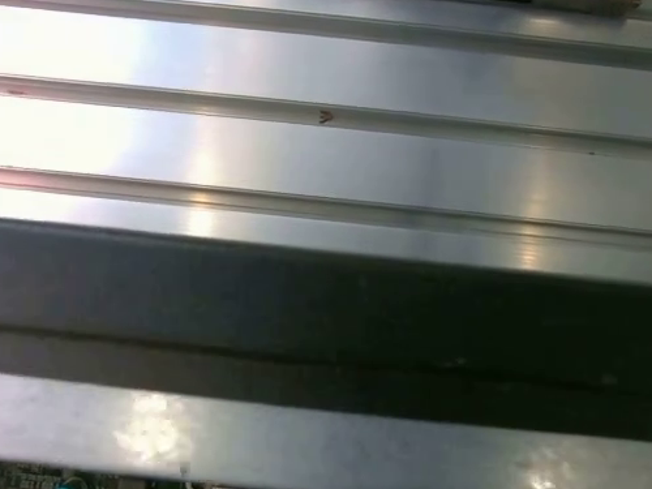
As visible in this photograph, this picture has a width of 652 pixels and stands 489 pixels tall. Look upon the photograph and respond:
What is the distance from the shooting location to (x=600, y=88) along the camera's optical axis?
223 mm

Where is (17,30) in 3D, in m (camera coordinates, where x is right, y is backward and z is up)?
(-0.134, -0.228, 0.093)

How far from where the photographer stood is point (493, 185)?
223mm

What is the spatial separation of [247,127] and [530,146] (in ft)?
0.403

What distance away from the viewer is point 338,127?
229 millimetres

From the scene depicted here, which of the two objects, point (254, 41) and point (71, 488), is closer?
point (71, 488)

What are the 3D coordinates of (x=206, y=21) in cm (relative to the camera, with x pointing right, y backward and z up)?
(-5.2, -23.0, 9.8)

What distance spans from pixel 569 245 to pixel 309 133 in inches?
4.82

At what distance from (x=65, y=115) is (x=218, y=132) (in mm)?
66

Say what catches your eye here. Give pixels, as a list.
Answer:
- case wall (337, 318)

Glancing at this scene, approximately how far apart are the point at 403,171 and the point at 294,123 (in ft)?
0.171

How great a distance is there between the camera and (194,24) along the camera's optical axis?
0.229m

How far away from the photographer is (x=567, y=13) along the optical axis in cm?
22.6

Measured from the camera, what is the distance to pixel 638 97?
0.730ft

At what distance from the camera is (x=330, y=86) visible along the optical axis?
0.226 m

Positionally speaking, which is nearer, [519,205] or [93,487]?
[93,487]

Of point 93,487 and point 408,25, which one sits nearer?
point 93,487

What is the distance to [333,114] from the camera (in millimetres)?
229
